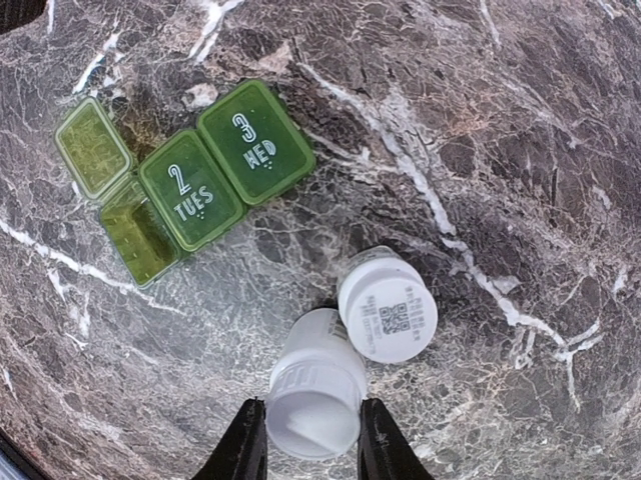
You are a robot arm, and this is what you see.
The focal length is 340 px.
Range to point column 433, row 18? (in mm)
121

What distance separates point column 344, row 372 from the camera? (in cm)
9.6

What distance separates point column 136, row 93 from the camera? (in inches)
5.4

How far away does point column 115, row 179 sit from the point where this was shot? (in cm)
12.3

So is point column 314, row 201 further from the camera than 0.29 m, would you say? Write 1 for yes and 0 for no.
0

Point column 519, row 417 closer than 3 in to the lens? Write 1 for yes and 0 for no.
0

